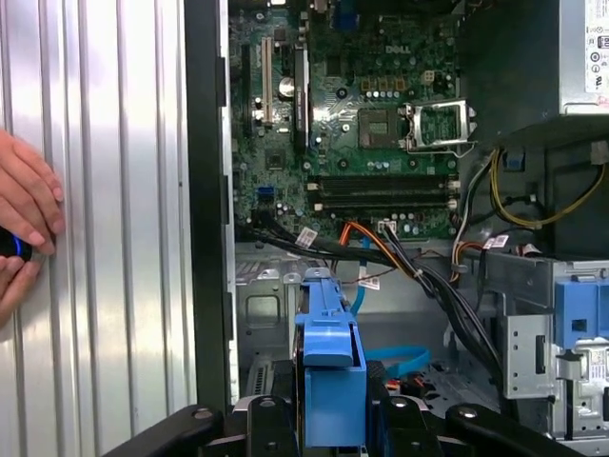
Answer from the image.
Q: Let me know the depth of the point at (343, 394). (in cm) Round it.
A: 13 cm
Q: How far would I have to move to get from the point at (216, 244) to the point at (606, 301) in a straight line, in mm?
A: 270 mm
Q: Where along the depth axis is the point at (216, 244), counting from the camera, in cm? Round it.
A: 24 cm
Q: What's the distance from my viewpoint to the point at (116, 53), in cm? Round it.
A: 40 cm
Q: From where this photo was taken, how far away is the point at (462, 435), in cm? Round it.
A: 11 cm
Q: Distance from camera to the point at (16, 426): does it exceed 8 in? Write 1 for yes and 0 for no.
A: 1
